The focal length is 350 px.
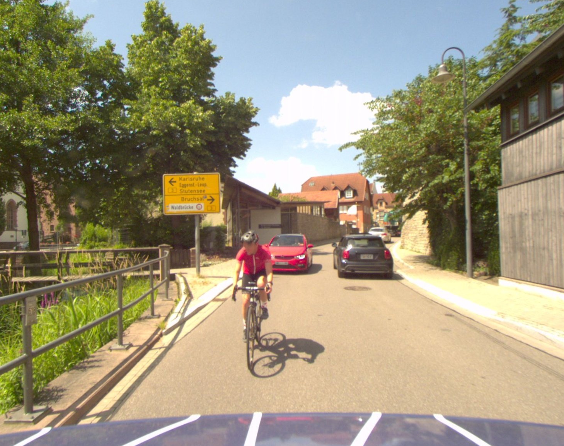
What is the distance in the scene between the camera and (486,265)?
12.5 m

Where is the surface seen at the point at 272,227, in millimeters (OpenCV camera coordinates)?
(-893, 380, 26962)

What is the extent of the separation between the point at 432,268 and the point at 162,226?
14304 millimetres

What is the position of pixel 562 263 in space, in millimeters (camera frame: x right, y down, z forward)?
(5183, 770, 6946)

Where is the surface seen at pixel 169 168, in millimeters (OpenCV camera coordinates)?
(-6926, -3269, 20908)

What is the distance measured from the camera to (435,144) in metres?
12.2

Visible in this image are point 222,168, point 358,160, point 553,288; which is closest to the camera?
point 553,288

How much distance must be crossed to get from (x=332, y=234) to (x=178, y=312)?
35.3 metres

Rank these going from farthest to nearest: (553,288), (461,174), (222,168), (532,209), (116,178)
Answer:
1. (222,168)
2. (116,178)
3. (461,174)
4. (532,209)
5. (553,288)

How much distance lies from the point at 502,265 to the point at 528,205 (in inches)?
70.5

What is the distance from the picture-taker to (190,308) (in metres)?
7.33

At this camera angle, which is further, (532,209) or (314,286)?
(314,286)

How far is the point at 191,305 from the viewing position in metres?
7.69

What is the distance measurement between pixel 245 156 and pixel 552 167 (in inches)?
653

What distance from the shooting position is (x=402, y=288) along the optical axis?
10724 mm

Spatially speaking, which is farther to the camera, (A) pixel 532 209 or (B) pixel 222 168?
(B) pixel 222 168

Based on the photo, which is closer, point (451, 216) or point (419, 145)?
point (419, 145)

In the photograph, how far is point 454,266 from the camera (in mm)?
12416

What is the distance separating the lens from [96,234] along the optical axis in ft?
84.6

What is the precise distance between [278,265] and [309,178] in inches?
2397

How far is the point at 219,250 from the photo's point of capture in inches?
829

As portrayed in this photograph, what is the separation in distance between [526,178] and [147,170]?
19.6 meters

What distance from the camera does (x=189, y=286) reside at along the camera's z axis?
9792mm
